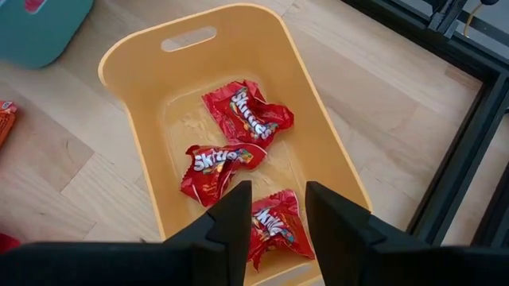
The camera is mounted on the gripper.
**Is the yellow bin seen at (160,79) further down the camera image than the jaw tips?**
No

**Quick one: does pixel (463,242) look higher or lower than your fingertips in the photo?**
Lower

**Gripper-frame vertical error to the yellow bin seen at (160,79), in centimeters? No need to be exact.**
Up 3 centimeters

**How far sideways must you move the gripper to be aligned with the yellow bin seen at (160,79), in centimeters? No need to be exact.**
Left 10 centimeters

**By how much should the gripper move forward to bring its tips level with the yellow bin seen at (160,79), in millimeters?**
Around 144 millimeters

